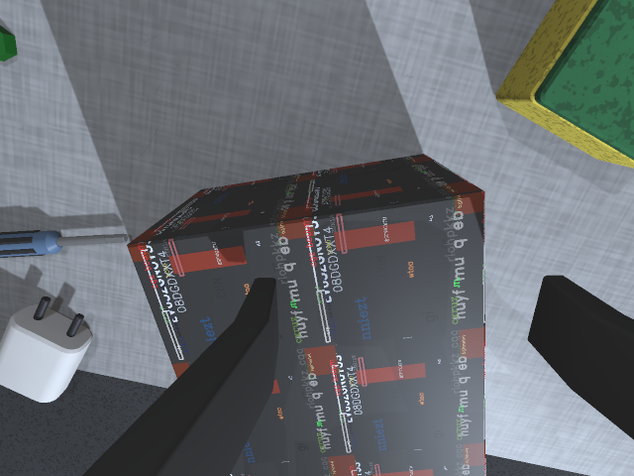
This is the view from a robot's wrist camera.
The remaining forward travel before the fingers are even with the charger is 2.9 inches.
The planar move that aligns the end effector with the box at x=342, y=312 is 0.7 inches to the left and 0.4 inches down.
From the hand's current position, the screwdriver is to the left.
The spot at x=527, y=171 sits 4.6 inches from the gripper's fingertips.
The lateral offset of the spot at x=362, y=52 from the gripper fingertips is 0.2 inches to the left.
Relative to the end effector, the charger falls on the left.
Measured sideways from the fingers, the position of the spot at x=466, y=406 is 1.1 inches to the right.
